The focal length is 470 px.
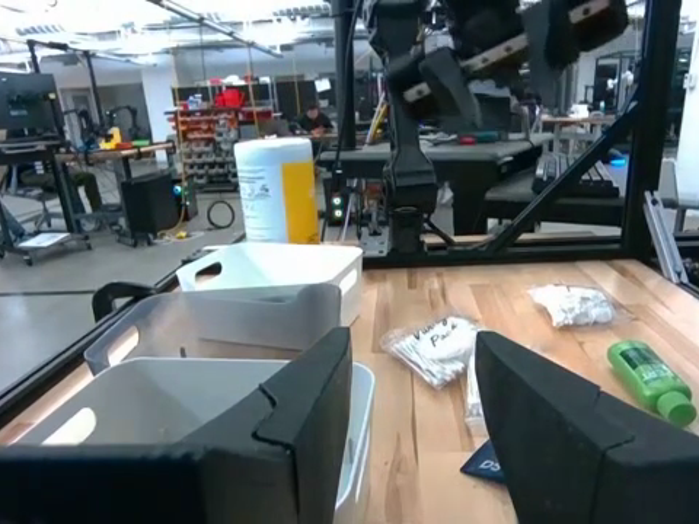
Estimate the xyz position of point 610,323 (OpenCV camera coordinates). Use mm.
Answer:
(278, 66, 487)

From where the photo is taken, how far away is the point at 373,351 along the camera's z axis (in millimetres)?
414

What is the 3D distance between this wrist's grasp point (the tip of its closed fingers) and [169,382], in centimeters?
27.2

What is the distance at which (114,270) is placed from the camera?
3070 millimetres

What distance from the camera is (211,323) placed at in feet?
1.58

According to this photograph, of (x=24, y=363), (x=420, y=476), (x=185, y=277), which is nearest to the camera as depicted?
(x=420, y=476)

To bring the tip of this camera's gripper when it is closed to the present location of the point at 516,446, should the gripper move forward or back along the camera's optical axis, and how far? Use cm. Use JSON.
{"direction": "back", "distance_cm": 2.7}

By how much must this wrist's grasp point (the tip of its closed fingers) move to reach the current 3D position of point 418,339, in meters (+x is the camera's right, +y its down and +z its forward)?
(0.048, 0.051, 0.317)

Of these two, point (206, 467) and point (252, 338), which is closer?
point (206, 467)

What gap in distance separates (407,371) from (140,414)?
0.20 metres

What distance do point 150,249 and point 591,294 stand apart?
331.7 cm

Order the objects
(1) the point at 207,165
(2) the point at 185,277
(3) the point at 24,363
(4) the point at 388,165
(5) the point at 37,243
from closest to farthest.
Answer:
(2) the point at 185,277, (4) the point at 388,165, (3) the point at 24,363, (5) the point at 37,243, (1) the point at 207,165

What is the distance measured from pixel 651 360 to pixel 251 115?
13.526 feet

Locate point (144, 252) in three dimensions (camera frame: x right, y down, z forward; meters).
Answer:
(-1.433, -0.067, 3.370)

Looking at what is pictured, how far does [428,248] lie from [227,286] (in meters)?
0.34

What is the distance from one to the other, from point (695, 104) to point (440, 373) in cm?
237.1

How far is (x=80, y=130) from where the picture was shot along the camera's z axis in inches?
157.51

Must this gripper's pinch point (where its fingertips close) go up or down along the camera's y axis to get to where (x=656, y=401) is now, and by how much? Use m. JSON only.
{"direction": "down", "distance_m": 0.079}

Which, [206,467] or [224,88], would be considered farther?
[224,88]

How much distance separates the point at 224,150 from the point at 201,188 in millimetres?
414

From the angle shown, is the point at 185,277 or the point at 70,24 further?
the point at 70,24

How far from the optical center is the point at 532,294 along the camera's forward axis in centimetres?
56.3

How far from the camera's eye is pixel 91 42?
13.442ft

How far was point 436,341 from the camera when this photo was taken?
0.42m

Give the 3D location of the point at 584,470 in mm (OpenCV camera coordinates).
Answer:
(31, 28, 60)

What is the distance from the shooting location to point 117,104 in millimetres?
4281

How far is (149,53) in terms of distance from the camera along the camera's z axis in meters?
4.15
